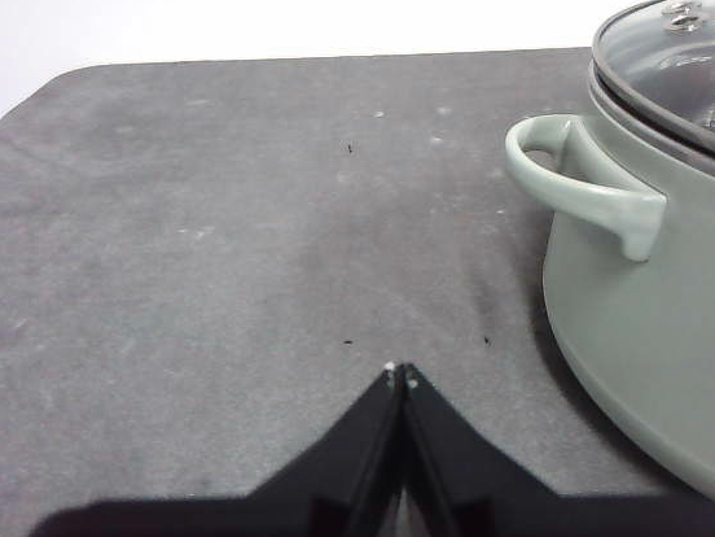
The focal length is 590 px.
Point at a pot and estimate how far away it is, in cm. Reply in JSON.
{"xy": [674, 265], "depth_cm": 18.7}
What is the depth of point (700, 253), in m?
0.18
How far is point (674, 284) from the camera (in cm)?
18.9
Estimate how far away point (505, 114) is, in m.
0.56
